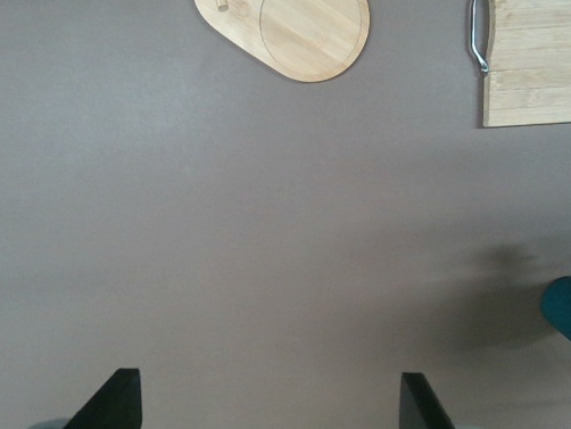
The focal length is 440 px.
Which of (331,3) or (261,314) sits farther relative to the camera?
(261,314)

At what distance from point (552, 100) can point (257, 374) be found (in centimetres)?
52.3

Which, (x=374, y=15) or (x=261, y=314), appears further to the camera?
(x=261, y=314)

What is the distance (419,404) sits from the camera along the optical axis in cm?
12.5

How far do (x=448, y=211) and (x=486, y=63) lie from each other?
0.604 feet

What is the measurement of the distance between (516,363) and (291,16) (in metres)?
0.554

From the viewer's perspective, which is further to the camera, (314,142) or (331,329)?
(331,329)

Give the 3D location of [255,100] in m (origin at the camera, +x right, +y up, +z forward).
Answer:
(-0.037, 0.140, 0.550)

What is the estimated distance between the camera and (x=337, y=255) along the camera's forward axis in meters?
0.584

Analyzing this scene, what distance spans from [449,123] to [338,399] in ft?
1.346

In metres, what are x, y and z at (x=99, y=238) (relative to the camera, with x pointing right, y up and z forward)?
(-0.246, -0.032, 0.589)

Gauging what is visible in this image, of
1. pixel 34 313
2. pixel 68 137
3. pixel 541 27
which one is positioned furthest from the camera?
pixel 34 313

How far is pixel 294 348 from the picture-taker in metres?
0.611

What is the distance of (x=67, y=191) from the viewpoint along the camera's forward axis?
1.896ft

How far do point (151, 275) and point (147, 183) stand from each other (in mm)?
124

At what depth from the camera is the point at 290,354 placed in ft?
2.010

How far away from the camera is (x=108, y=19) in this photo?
53.8cm

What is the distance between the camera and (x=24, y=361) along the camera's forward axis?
2.054 ft

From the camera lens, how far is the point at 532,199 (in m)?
0.562

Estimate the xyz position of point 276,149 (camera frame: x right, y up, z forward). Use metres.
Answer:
(-0.010, 0.081, 0.560)

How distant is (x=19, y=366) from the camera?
62.8 centimetres

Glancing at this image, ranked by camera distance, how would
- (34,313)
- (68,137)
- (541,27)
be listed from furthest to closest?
(34,313), (68,137), (541,27)

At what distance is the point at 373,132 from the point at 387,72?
7.3cm
